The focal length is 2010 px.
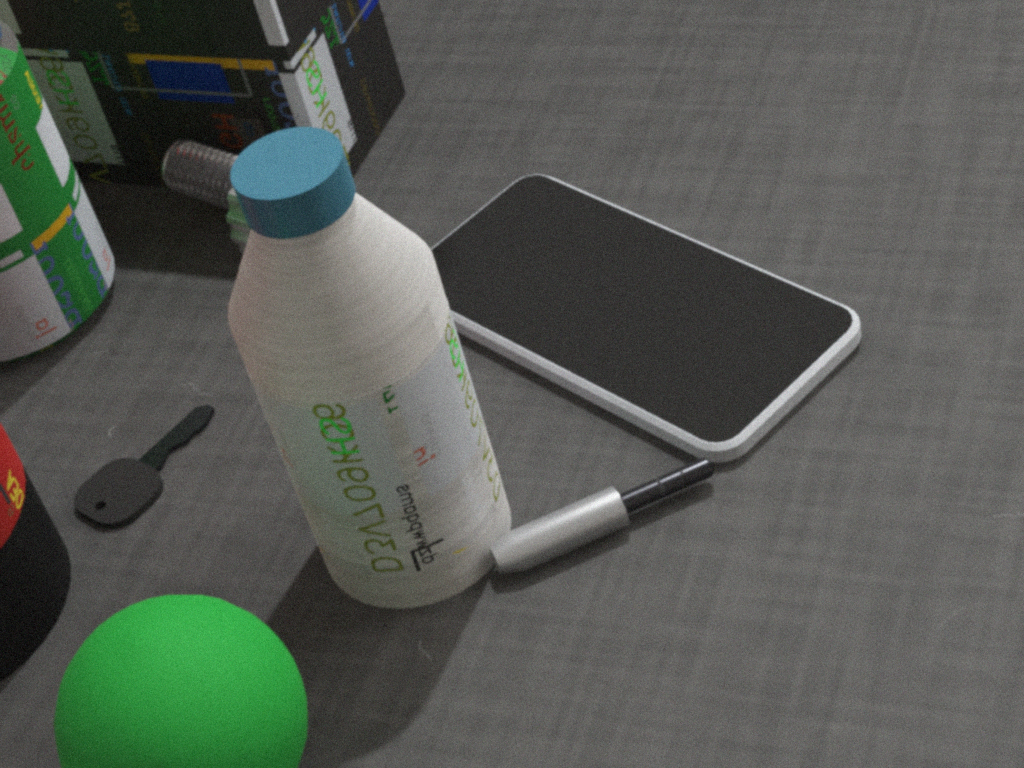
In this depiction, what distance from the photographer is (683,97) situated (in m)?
0.750

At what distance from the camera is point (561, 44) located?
79.1 cm

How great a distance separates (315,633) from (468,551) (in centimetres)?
5.2

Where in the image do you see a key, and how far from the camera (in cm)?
(135, 477), 65.6 cm

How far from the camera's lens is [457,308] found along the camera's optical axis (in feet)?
2.218

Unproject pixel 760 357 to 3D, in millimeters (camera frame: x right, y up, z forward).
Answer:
(78, 8, 629)

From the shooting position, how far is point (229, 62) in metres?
0.715

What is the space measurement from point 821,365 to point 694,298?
0.175ft

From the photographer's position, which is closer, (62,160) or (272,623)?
(272,623)

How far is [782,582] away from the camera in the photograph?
1.880ft

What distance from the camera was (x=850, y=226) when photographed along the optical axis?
2.224ft

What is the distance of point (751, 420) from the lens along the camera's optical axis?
2.002ft

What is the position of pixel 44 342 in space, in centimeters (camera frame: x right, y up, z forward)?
(-16.5, 1.5, 70.9)

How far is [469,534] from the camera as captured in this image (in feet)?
1.921

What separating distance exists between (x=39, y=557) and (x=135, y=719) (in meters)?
0.120

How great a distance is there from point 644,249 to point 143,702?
253mm

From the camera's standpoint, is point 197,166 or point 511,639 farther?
point 197,166

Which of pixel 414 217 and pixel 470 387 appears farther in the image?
pixel 414 217

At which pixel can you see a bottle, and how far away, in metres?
(362,378), 0.533 metres
